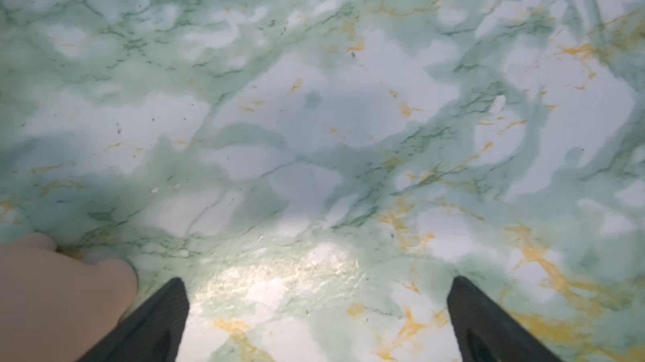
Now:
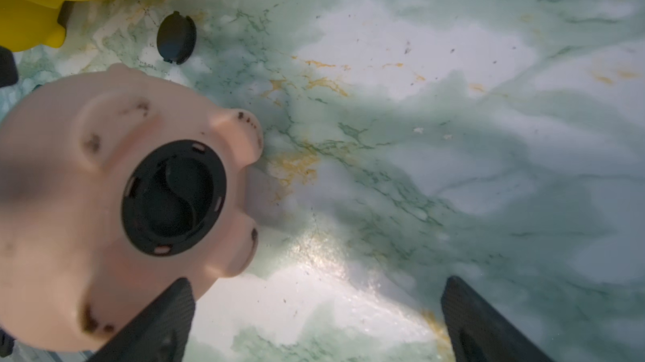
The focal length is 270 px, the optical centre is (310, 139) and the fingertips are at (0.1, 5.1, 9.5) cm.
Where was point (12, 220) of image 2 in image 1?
out of view
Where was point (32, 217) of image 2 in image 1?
out of view
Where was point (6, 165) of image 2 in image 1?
out of view
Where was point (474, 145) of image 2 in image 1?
[196, 184]
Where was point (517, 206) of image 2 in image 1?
[238, 213]
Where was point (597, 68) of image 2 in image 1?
[242, 103]
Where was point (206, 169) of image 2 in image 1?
out of view
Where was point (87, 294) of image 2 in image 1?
out of view
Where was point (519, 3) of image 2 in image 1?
[182, 71]
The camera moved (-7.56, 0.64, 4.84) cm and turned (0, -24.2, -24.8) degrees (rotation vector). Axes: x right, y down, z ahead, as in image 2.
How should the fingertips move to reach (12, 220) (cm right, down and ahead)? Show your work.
Same point in image 1: out of view, so can't triangulate
Depth ≈ 8.3 cm
Right of the camera ≈ -9.2 cm
Down from the camera ≈ 2.3 cm
From the fingertips = (right, down, depth) − fingertips = (-9.2, 2.3, 8.3) − (0.1, 5.1, 9.5) = (-9.3, -2.8, -1.2) cm
Would closing now pinch that exact spot? no
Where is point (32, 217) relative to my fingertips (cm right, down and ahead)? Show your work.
Same point in image 1: out of view, so can't triangulate
Depth ≈ 8.3 cm
Right of the camera = (x − centre x) × depth / focal length = (32 − 310) × 8.3 / 270 = -8.5 cm
Down from the camera = (y − centre y) × depth / focal length = (217 − 139) × 8.3 / 270 = 2.4 cm
From the fingertips = (right, down, depth) − fingertips = (-8.5, 2.4, 8.3) − (0.1, 5.1, 9.5) = (-8.6, -2.7, -1.2) cm
Would closing now pinch that exact spot? no
